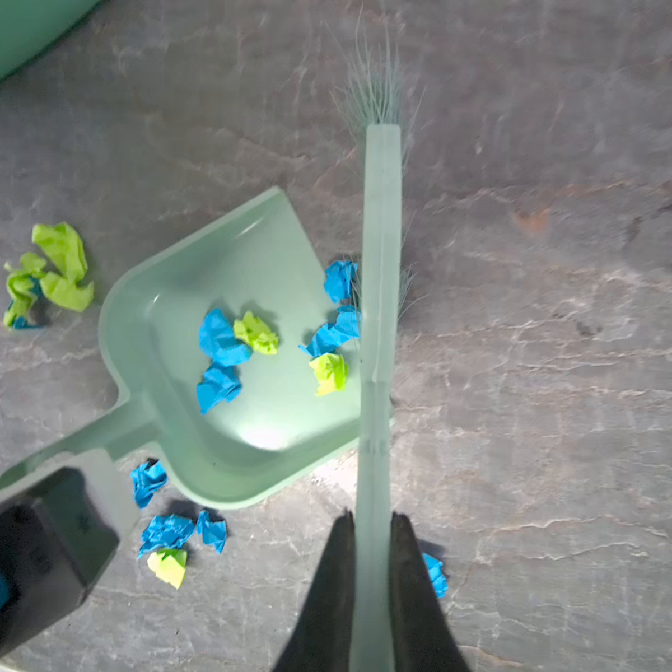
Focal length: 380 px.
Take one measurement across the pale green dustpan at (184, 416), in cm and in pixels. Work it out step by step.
True size ≈ 13.6 cm
Opposite edges: (111, 289), (237, 507)
Apparent size = √((237 - 111)² + (507 - 289)²) = 252 px
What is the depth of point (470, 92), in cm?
20.5
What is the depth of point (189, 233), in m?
0.230
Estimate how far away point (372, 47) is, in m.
0.206
